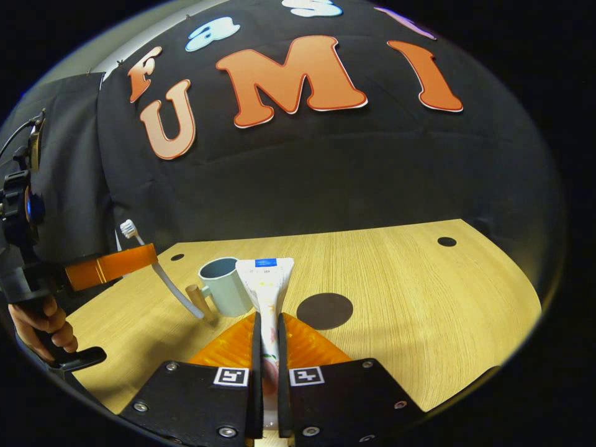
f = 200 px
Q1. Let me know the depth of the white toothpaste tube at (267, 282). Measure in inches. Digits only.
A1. 5.5

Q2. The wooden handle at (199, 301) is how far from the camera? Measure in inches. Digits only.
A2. 9.2

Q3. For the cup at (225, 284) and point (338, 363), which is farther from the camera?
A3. cup at (225, 284)

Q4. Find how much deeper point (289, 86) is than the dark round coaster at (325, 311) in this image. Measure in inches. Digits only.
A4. 4.3

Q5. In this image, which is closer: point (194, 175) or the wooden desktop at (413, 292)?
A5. wooden desktop at (413, 292)

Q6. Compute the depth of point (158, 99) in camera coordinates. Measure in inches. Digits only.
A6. 17.5

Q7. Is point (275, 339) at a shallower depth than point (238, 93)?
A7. yes

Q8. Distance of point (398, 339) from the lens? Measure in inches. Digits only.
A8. 7.6

